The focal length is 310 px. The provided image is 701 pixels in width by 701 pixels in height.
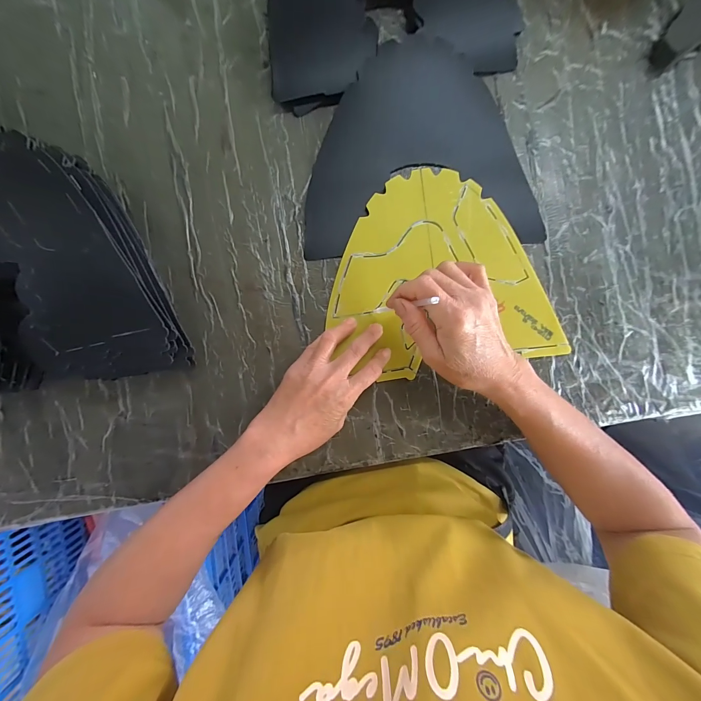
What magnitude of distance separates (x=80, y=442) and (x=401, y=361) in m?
0.36

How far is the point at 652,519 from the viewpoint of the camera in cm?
25.0

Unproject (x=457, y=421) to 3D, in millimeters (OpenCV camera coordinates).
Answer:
(118, 78, 337)

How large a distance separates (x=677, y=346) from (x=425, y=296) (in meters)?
0.31

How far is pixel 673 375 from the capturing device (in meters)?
0.33

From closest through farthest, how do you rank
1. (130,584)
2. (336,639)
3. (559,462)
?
1. (336,639)
2. (130,584)
3. (559,462)

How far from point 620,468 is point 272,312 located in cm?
35.6

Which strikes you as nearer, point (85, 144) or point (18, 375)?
point (18, 375)

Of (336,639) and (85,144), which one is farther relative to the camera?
(85,144)

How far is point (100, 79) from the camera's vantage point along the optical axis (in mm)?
328

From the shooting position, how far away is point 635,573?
23.3 centimetres

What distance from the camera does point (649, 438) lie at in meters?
0.75

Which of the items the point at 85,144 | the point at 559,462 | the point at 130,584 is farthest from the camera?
the point at 85,144

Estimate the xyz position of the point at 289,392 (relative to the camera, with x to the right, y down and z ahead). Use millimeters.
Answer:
(-57, 39, 285)

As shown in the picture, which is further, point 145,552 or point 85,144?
point 85,144

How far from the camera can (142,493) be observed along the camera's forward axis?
1.102ft

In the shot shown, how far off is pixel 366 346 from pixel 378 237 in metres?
0.12

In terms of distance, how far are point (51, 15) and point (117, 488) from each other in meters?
0.51

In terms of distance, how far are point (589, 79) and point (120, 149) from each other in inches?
20.16

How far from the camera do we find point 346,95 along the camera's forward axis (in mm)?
320

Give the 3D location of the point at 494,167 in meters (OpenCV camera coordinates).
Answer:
(0.156, -0.199, 0.333)

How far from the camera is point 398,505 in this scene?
13.18 inches

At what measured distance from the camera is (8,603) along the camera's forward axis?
592mm
